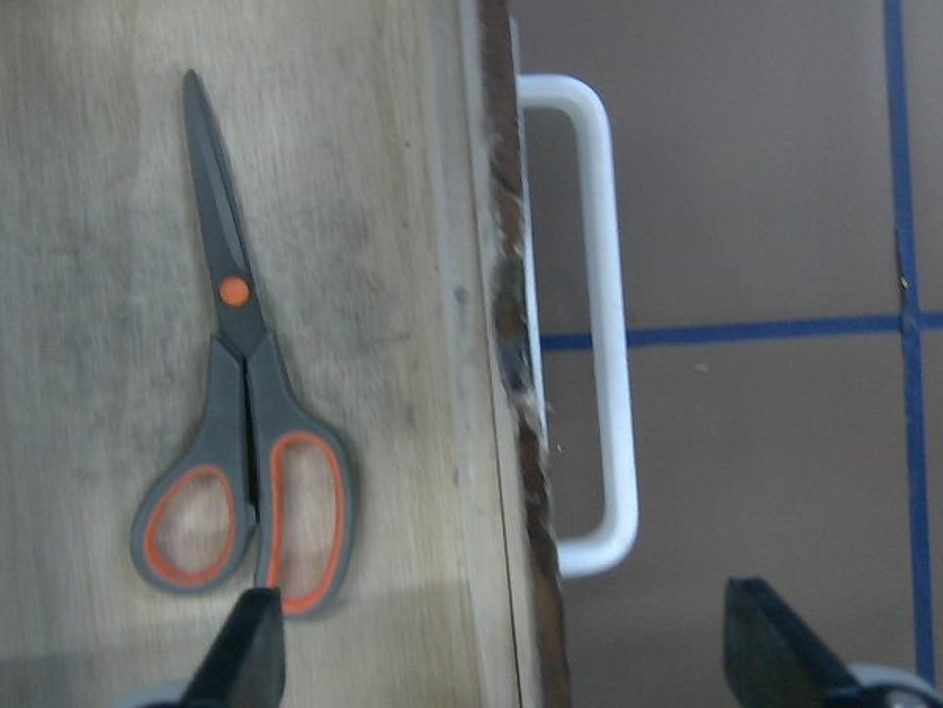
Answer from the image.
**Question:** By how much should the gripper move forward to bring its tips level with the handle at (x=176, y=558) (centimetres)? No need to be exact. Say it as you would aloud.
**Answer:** ten centimetres

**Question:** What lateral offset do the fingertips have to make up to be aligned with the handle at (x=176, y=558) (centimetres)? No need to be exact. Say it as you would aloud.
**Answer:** eleven centimetres left

